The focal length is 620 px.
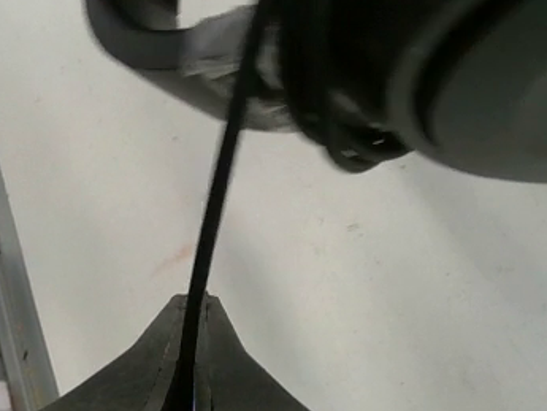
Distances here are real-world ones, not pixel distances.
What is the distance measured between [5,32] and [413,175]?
0.390m

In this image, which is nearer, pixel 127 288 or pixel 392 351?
pixel 392 351

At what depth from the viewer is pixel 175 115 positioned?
17.11 inches

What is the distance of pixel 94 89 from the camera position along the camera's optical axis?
0.473 metres

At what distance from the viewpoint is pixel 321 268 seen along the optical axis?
35.0 centimetres

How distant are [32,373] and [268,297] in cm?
16.2

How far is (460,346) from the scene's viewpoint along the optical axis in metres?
0.310

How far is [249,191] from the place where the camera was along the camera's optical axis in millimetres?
387

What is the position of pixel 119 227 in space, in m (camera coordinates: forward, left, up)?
(0.406, 0.102, -0.015)

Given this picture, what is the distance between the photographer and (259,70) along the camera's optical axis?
8.3cm

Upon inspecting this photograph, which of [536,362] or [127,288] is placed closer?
[536,362]

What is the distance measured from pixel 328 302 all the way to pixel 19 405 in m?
0.205

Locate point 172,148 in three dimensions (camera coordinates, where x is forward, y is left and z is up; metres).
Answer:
(0.422, 0.070, 0.039)

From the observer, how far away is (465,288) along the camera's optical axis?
322mm

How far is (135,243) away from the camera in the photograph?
396 millimetres

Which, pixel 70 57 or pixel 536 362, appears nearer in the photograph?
pixel 536 362

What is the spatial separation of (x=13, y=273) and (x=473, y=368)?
0.303 m
